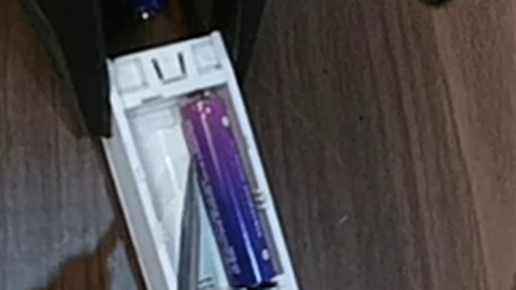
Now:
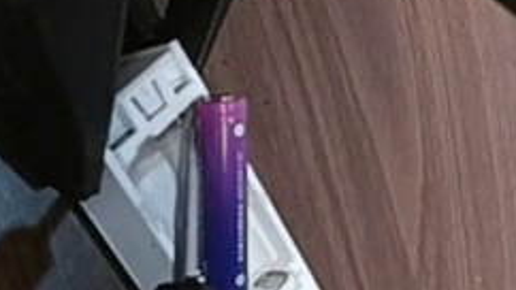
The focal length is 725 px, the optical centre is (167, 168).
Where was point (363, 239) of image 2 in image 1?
[445, 278]
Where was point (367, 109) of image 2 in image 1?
[469, 153]
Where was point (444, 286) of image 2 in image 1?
out of view
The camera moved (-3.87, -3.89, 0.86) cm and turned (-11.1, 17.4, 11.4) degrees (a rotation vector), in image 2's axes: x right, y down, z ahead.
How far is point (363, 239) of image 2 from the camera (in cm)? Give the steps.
In image 1: (445, 278)
Lens distortion: too large to triangulate
Estimated depth ≈ 20.5 cm
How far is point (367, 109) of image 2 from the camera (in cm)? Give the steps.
In image 1: (469, 153)
Lens distortion: too large to triangulate
Estimated depth ≈ 20.4 cm
